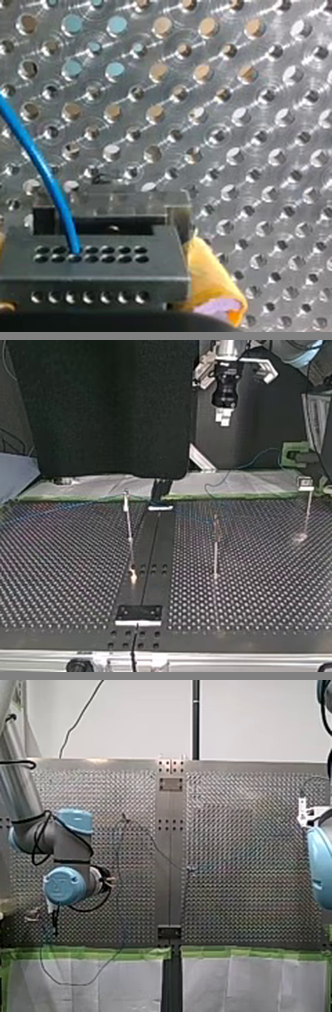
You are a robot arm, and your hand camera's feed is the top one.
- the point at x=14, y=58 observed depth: 23.6 cm.
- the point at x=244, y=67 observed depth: 25.1 cm.
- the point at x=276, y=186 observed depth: 27.7 cm.
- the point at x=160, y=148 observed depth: 26.2 cm.
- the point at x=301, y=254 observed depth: 29.5 cm.
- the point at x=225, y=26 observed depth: 24.2 cm.
